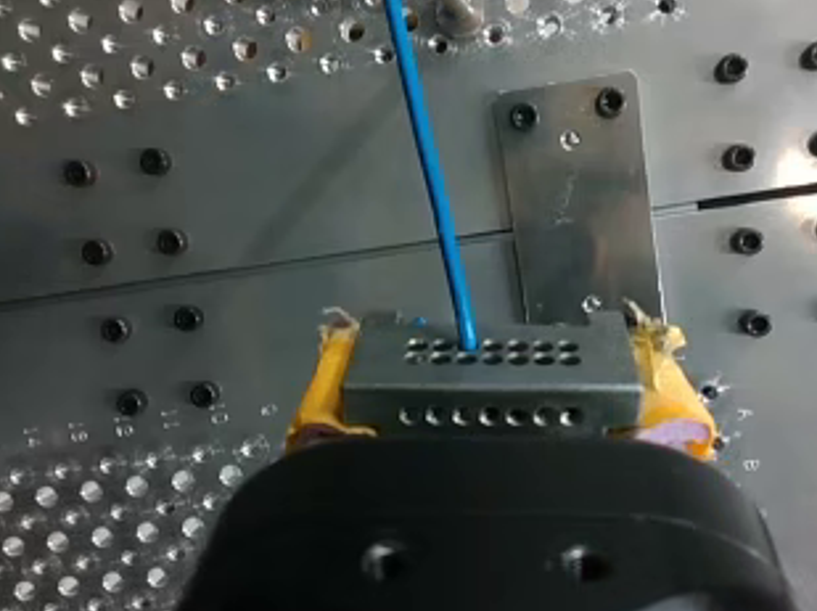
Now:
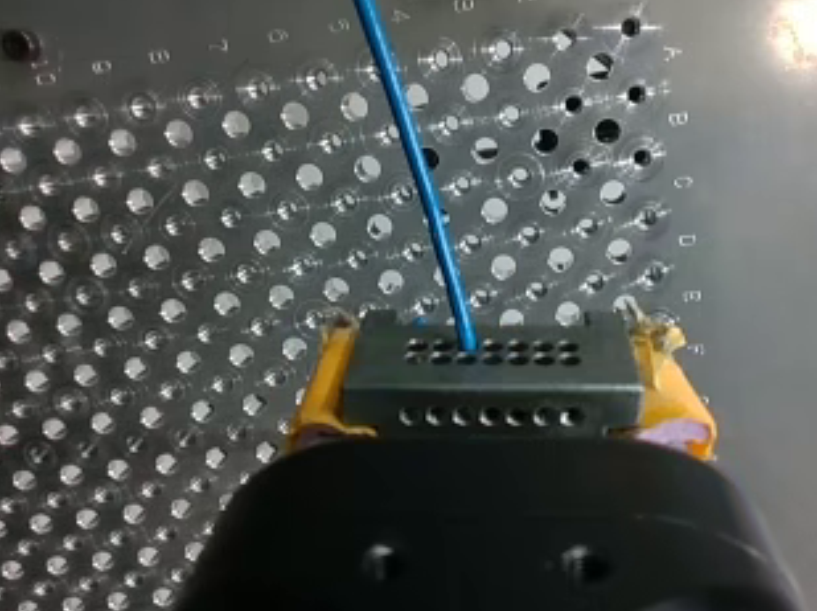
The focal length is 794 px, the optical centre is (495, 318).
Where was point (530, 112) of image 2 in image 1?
hidden
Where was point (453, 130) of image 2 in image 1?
hidden
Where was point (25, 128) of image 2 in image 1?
[194, 459]
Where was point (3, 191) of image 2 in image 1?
[168, 509]
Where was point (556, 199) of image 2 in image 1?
hidden
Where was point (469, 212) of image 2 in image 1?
hidden
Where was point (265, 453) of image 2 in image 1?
out of view
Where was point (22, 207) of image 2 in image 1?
[182, 522]
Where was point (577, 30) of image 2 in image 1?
hidden
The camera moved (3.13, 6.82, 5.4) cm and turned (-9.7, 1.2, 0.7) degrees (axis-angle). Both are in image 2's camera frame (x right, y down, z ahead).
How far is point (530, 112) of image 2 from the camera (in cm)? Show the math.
Match in image 1: hidden, so can't triangulate
Depth by eye ≈ 27.3 cm
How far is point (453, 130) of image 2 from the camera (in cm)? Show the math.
Match in image 1: hidden, so can't triangulate
Depth by eye ≈ 27.1 cm
